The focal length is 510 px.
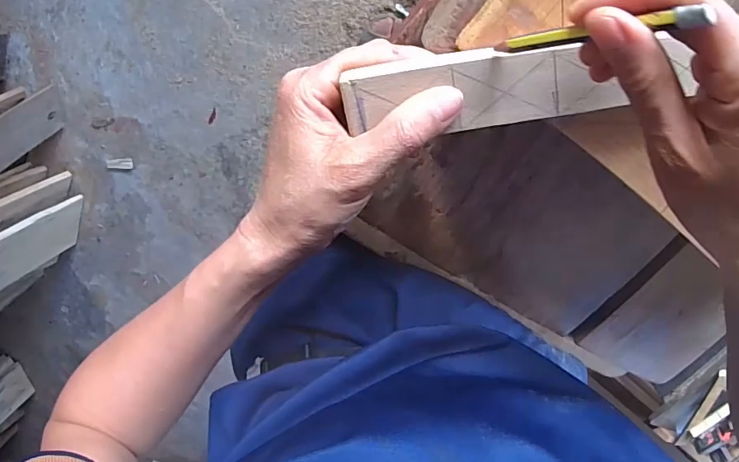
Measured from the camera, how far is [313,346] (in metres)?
0.333

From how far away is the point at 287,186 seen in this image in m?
0.236

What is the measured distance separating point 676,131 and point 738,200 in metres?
0.037

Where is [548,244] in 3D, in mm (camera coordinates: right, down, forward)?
(134, 12, 365)

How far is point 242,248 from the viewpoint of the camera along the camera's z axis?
0.837ft

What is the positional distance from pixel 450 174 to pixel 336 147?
0.394 feet

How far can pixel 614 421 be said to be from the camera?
0.248 metres

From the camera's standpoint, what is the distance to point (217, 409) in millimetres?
320

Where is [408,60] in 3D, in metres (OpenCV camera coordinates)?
(0.018, -0.081, 0.232)

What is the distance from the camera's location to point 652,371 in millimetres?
467

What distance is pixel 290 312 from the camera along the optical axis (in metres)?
0.350

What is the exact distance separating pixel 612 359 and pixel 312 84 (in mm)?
400

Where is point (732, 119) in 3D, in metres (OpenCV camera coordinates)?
(0.119, -0.034, 0.133)

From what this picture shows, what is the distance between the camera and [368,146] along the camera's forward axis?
221mm

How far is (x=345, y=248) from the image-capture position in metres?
0.369

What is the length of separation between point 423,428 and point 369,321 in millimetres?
147
